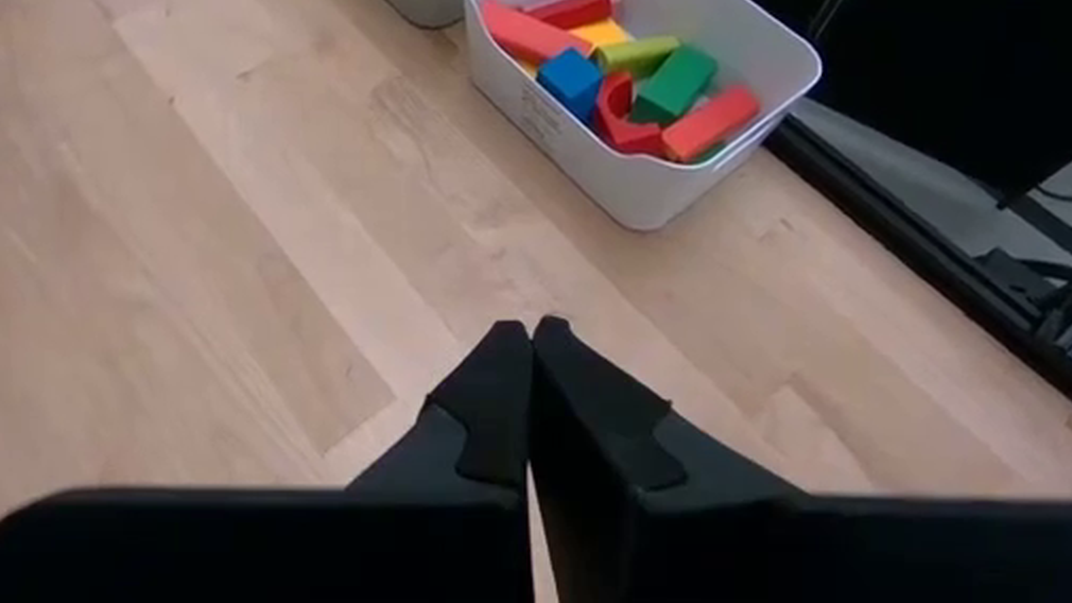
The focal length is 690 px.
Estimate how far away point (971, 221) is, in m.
1.423
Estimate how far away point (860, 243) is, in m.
0.437
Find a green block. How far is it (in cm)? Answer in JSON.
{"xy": [667, 94], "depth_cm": 44.5}
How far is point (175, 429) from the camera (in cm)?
35.4
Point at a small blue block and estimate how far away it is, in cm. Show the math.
Position in the image: (569, 73)
Edges: (552, 60), (595, 100)
Span in the image = sqrt((595 - 552)^2 + (100 - 60)^2) = 59 px
True span ≈ 3.6 cm
Distance from the camera = focal length * true span / span in the image = 690 * 3.6 / 59 = 42.1 cm
